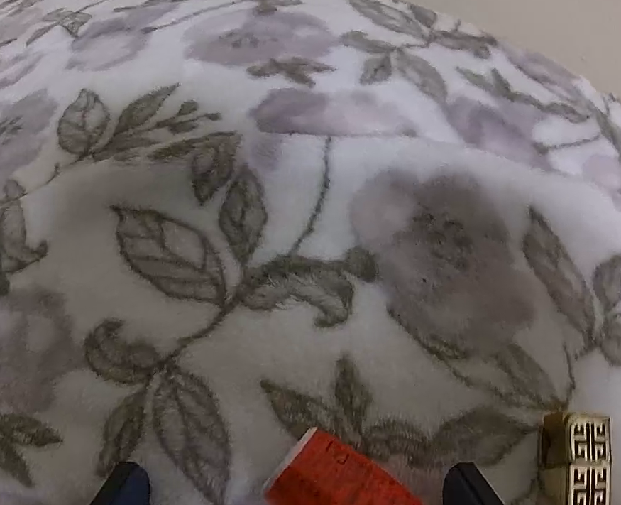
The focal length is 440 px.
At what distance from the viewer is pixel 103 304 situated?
0.131m

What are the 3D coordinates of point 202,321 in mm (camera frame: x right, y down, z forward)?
(-33, 20, 130)

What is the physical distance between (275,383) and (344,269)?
0.143 feet

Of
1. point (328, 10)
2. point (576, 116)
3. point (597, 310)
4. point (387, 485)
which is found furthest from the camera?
point (328, 10)

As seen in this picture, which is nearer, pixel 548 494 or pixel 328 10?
pixel 548 494

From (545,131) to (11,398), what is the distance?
0.254 m

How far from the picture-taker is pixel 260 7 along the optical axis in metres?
0.231

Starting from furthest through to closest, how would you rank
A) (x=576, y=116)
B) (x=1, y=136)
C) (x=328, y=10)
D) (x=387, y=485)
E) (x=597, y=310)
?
(x=328, y=10), (x=576, y=116), (x=1, y=136), (x=597, y=310), (x=387, y=485)

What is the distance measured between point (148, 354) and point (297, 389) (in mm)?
47

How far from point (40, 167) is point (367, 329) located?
0.495ft

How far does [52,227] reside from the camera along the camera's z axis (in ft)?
0.475

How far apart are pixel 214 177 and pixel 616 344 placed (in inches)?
6.45

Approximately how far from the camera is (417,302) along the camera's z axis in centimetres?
13.8

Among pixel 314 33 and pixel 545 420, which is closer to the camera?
pixel 545 420

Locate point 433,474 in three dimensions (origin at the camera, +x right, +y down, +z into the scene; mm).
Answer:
(36, 62, 110)

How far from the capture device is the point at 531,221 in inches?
6.22

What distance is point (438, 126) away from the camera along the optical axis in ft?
0.603

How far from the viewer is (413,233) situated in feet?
0.496

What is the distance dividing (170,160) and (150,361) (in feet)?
0.254

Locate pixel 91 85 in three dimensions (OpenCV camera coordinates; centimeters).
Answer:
(-10.7, -9.0, 19.1)

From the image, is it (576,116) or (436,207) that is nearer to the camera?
(436,207)

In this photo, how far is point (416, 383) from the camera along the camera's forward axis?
0.124 meters

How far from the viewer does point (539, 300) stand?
0.142m
